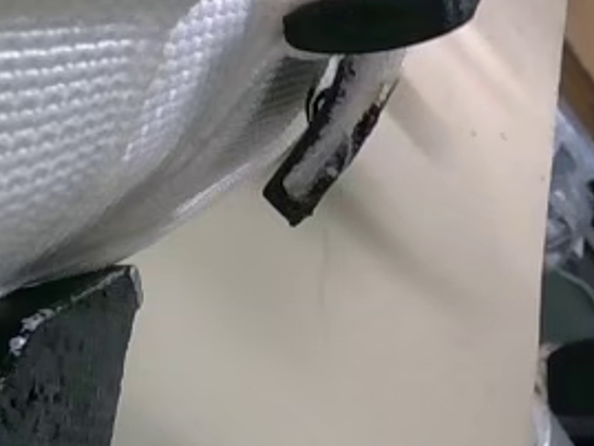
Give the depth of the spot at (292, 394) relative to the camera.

Around 12.6 cm.

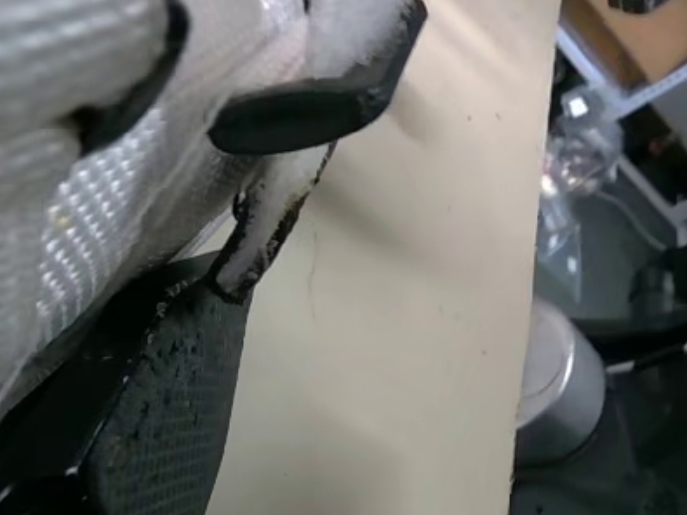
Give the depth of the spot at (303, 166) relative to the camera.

Around 7.8 cm.

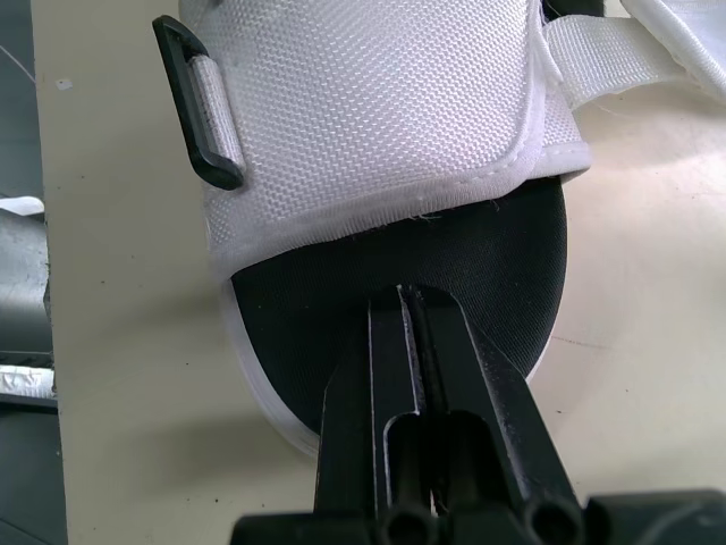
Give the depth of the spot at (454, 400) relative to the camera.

Around 6.1 cm.

